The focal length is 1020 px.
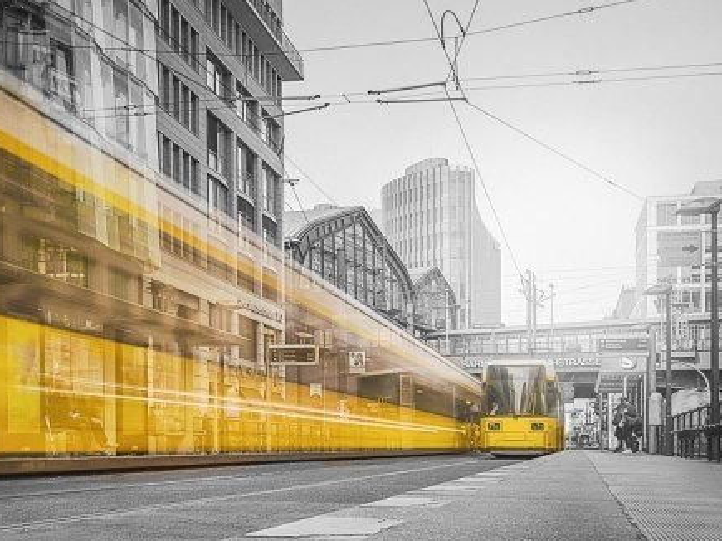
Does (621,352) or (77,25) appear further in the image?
(621,352)

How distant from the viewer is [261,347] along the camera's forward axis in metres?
19.8

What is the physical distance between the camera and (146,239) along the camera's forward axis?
1411 centimetres

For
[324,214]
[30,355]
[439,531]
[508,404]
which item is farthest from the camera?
[324,214]

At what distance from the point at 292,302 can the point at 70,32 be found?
25.4ft

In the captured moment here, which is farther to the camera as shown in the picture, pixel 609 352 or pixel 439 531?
pixel 609 352

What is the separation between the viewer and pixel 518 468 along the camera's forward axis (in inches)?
650

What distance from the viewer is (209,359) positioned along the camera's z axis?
17.5 metres

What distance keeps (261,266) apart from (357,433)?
7273mm

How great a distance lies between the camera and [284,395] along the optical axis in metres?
21.7

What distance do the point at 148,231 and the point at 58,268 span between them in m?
2.16

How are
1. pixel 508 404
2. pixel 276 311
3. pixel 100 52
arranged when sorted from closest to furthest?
pixel 276 311, pixel 100 52, pixel 508 404

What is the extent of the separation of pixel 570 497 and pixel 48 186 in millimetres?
7279

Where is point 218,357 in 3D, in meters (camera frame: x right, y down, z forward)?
(-2.55, 1.55, 18.05)

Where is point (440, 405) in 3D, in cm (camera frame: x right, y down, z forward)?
(233, 398, 2996)

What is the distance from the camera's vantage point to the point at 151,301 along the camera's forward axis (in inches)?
568

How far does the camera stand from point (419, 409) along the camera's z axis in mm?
27530

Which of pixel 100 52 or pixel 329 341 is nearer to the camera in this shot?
pixel 329 341

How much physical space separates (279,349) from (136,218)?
576 centimetres

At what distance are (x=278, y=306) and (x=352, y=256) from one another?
54.5 m

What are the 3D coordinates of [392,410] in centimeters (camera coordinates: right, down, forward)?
(78, 351, 2547)

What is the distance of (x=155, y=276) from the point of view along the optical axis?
46.6 feet

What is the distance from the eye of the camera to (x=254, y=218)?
48.6 meters
